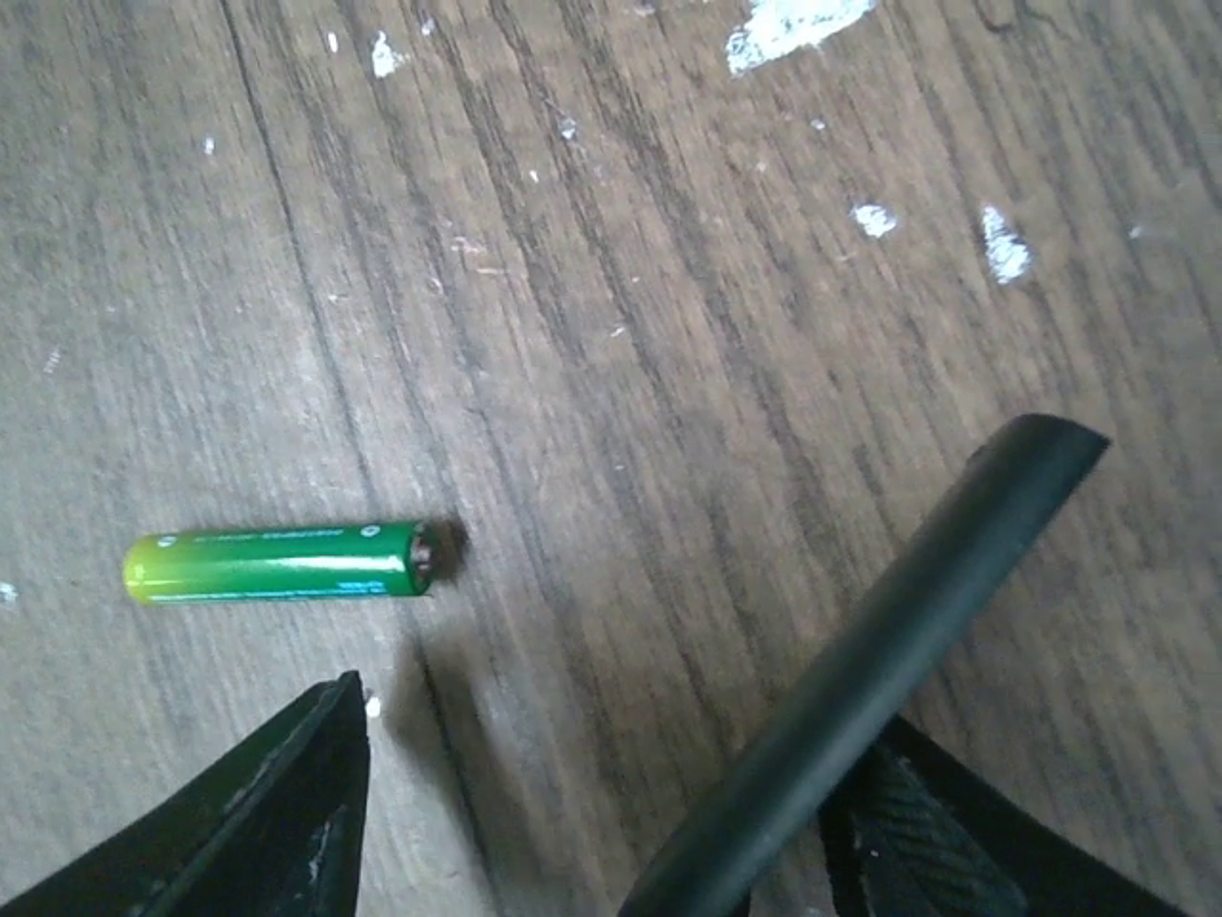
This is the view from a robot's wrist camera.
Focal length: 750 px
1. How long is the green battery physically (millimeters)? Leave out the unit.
44
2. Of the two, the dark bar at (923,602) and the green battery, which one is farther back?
green battery
